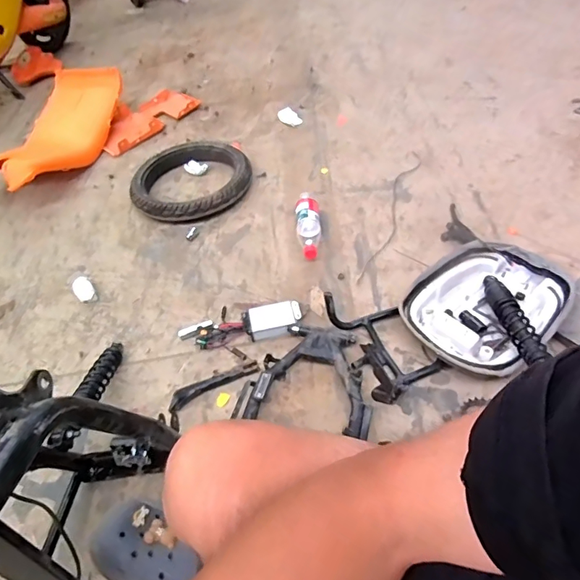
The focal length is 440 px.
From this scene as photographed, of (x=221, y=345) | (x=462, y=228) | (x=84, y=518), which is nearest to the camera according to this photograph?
(x=84, y=518)

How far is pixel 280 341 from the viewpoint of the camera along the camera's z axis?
3.180 feet

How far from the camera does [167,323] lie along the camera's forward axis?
101.6 cm

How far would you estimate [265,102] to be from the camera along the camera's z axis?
165.7 cm

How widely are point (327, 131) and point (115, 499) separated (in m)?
1.230

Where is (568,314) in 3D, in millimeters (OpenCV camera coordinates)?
(553, 48, 878)

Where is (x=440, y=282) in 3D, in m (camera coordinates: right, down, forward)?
(0.332, -0.017, 0.977)

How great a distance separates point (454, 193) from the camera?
121.1 centimetres

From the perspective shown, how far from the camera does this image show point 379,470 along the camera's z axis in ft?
0.742

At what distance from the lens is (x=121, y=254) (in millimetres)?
1194

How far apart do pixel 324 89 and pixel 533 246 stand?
1.031 meters

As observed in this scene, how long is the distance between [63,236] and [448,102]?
52.38 inches

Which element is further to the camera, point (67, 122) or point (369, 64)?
point (369, 64)

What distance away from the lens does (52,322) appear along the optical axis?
3.449ft

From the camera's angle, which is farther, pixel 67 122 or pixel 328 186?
pixel 67 122

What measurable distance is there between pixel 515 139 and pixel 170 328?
115.9 cm

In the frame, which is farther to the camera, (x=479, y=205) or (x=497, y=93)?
(x=497, y=93)

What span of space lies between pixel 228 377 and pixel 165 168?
0.769 meters

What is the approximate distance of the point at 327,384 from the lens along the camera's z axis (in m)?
0.878

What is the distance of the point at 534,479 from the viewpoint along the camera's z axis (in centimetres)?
17.3

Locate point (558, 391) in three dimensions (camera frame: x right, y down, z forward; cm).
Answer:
(11.4, 4.3, 18.8)

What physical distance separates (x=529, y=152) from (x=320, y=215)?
66.2cm

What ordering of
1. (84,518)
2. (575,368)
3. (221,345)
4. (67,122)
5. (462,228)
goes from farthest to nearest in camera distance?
(67,122), (462,228), (221,345), (84,518), (575,368)
